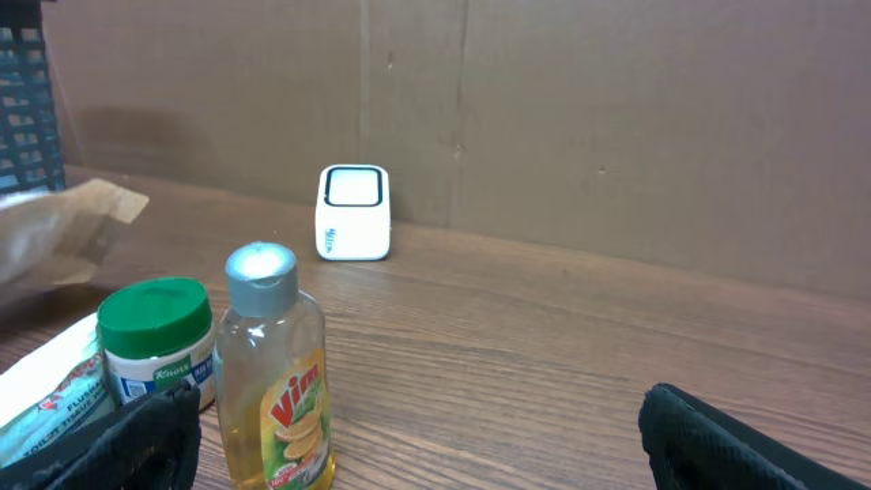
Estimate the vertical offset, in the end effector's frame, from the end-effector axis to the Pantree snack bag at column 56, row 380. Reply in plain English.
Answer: Move the gripper 11.8 centimetres down.
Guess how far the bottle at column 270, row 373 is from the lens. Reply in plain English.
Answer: I'd say 21.4 centimetres.
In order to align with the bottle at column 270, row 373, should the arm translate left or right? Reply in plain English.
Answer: For the bottle at column 270, row 373, it's left.
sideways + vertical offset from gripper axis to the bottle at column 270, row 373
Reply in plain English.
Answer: It's 7.9 centimetres left and 7.5 centimetres down in the gripper's frame.
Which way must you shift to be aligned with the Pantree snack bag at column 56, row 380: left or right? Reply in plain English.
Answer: Left, that's it.
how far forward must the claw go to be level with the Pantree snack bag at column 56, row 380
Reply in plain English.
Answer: The Pantree snack bag at column 56, row 380: 13.7 centimetres.
